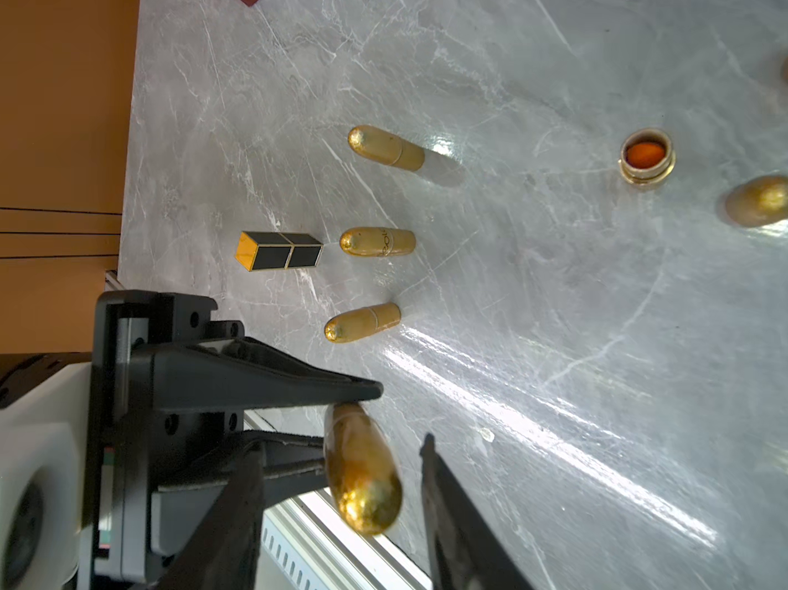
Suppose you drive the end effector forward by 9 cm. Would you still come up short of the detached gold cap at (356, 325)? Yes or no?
yes
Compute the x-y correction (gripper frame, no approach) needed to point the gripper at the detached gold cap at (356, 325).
right by 0.7 cm; down by 5.8 cm
